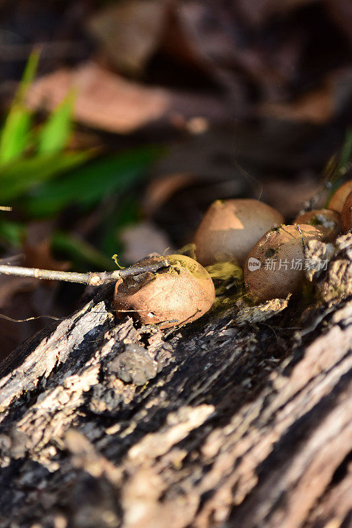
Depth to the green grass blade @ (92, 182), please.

about 24.2 centimetres

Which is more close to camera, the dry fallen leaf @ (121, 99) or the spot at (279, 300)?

the spot at (279, 300)

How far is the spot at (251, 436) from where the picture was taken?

about 12.0 centimetres

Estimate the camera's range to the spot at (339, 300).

about 12.8 centimetres

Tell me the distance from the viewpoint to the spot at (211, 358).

about 13.4 centimetres

